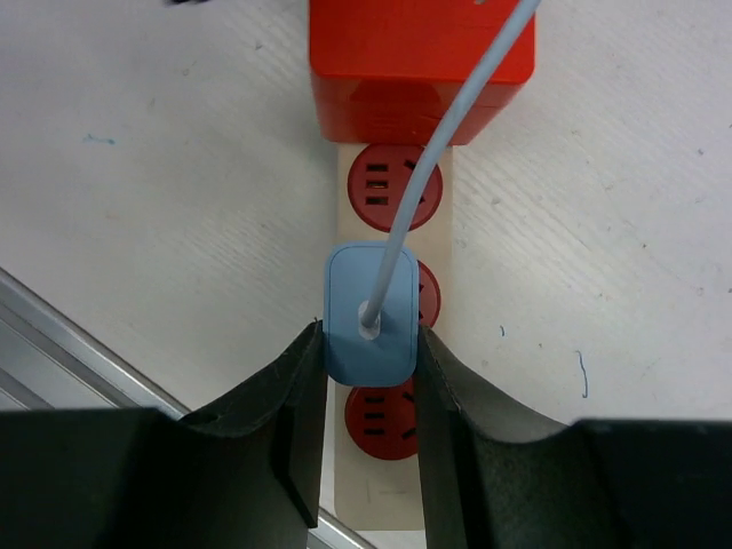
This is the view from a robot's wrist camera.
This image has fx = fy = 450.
Compute the depth of the power strip located at (x=373, y=491) in camera coordinates. Measure in millimetres. Reply in plain English.

It's about 192 millimeters away.

Estimate depth: the point at (x=411, y=113). Measure in millimetres. Reply in plain English.

Approximately 128 millimeters.

Camera-to-point at (x=206, y=287) range in millimetres? Reply in plain English.

Estimated at 219 millimeters.

Tell me how far into the scene the point at (x=93, y=46) sits, measured from the camera. Measure in millimetres. Reply in plain English.

Looks like 210 millimeters.

How far would I have to move to get from the point at (x=340, y=304) to the power strip located at (x=373, y=491) in a straight line in millimetres? Reply in plain English.

My estimate is 106 millimeters.

Given the point at (x=340, y=304) and the point at (x=268, y=49), return the one farther from the camera. Reply in plain English.

That's the point at (x=268, y=49).

Depth estimate for the point at (x=485, y=174), please. Measure in millimetres. Reply in plain English.

208 millimeters or so.

Let me check the distance from the point at (x=485, y=174) to the point at (x=411, y=113). Measure in millimetres. Reply in plain English.

It comes to 89 millimeters.

